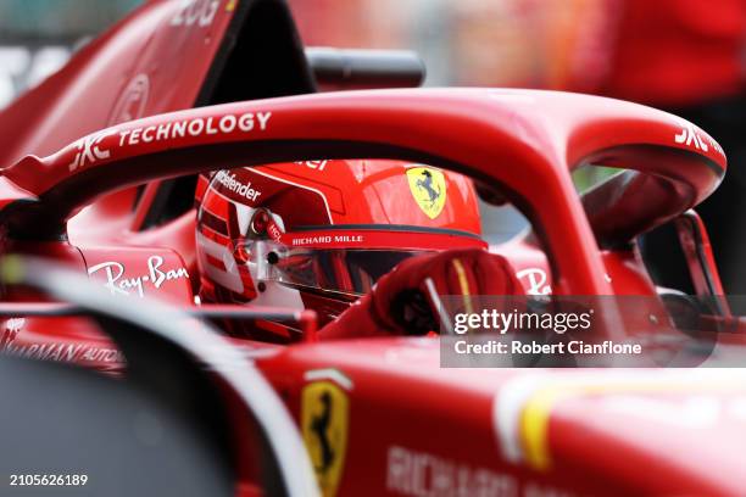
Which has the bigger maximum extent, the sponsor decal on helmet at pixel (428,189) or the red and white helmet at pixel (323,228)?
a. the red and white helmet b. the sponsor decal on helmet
a. the red and white helmet
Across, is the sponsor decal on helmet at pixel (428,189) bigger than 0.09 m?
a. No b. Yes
a. No
